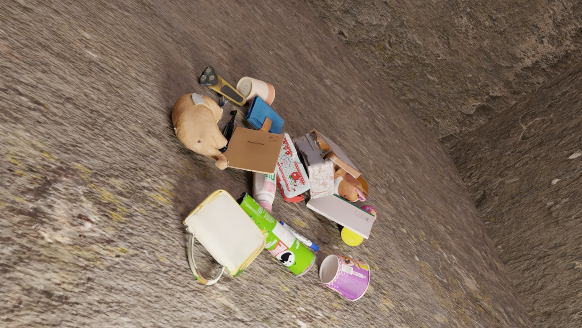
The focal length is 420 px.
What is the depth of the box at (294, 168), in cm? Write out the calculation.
Edge pixels: (283, 133), (306, 191)
Real size across the view ≈ 18.5 cm
Size in pixels = sqrt((306 - 283)^2 + (191 - 133)^2) = 62 px
Distance = focal length * real size / size in pixels = 420 * 18.5 / 62 = 125.3 cm
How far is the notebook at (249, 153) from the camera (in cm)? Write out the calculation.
Edge pixels: (227, 145), (279, 155)
Real size across the view ≈ 14.3 cm
Size in pixels = sqrt((279 - 227)^2 + (155 - 145)^2) = 53 px
Distance = focal length * real size / size in pixels = 420 * 14.3 / 53 = 113.3 cm
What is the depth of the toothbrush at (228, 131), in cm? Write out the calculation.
Edge pixels: (236, 110), (220, 151)
Real size across the view ≈ 12.4 cm
Size in pixels = sqrt((236 - 220)^2 + (151 - 110)^2) = 44 px
Distance = focal length * real size / size in pixels = 420 * 12.4 / 44 = 118.4 cm
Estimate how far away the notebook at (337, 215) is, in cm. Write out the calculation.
Edge pixels: (310, 198), (370, 231)
Real size across the view ≈ 21.6 cm
Size in pixels = sqrt((370 - 310)^2 + (231 - 198)^2) = 68 px
Distance = focal length * real size / size in pixels = 420 * 21.6 / 68 = 133.4 cm
